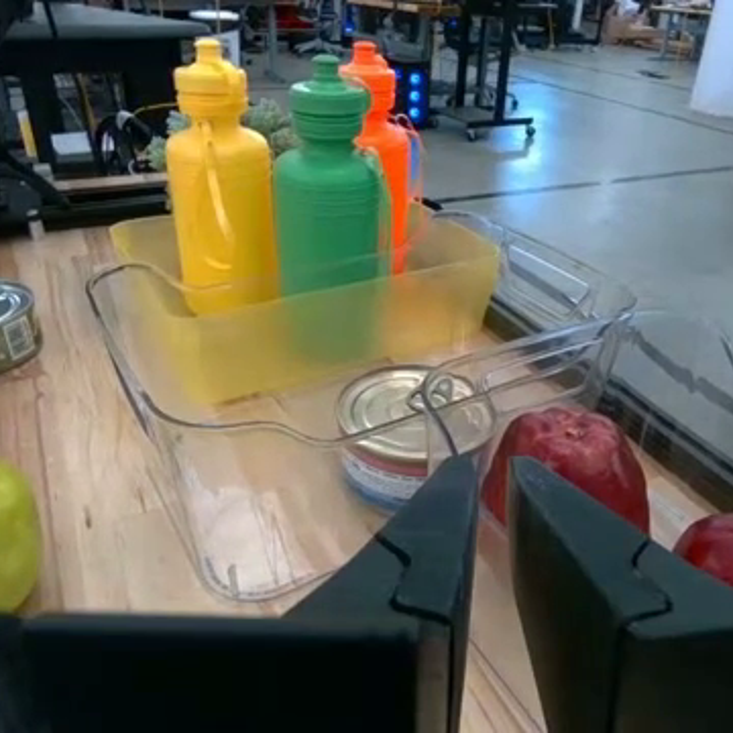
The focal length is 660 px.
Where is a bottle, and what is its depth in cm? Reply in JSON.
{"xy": [383, 129], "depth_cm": 50.4}
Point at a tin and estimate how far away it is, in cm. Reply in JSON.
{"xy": [383, 461], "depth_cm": 32.8}
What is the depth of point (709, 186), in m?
4.144
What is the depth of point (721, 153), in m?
4.932
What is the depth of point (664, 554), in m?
0.071
